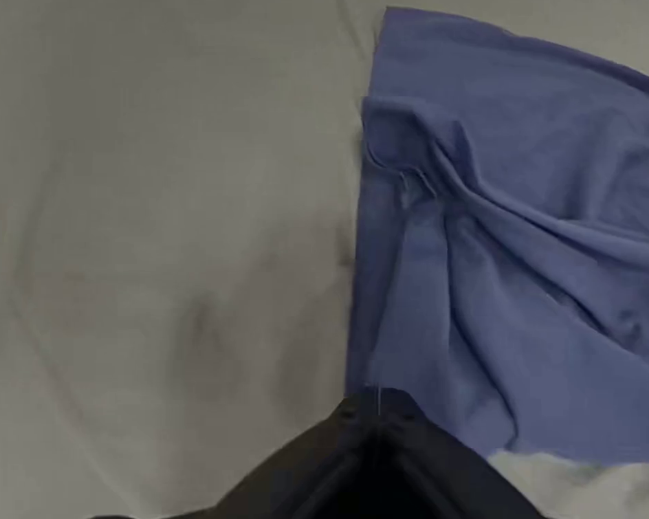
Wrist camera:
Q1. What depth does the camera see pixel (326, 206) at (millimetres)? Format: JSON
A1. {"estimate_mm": 192}

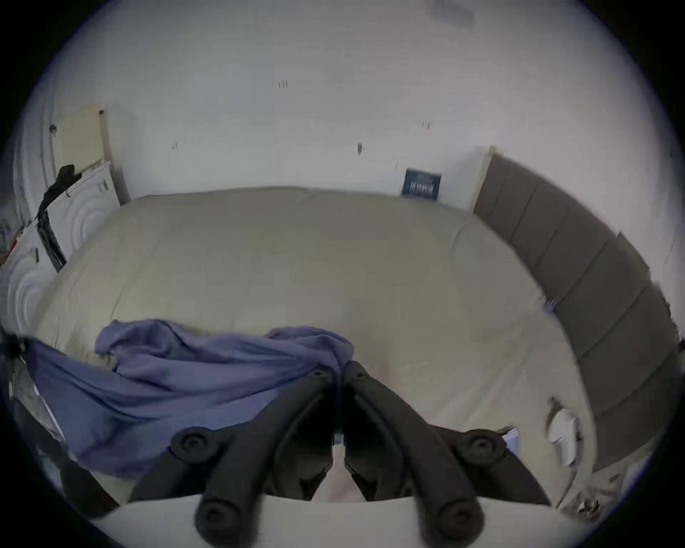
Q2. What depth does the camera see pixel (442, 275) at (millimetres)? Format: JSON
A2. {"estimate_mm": 479}

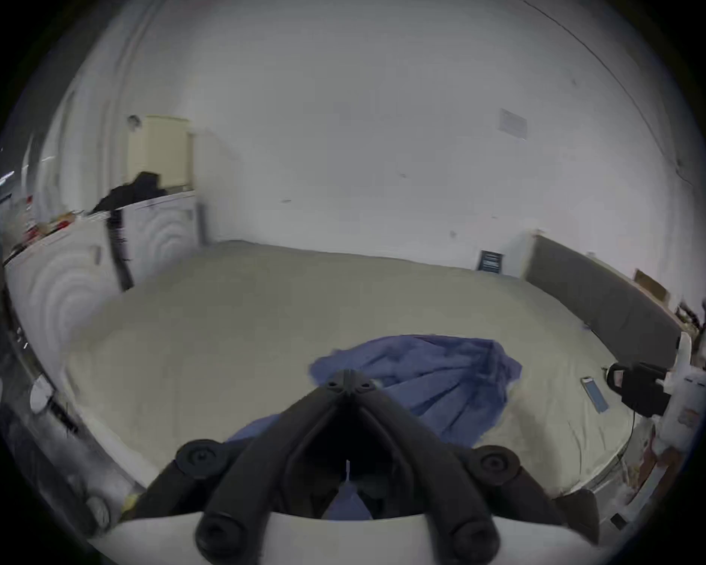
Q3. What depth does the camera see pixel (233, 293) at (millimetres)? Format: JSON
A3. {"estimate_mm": 655}

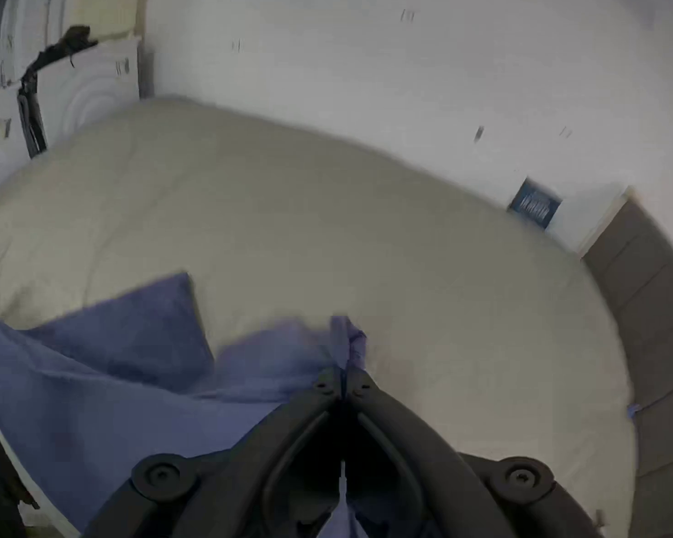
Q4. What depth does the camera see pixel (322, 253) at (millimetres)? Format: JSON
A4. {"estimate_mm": 471}

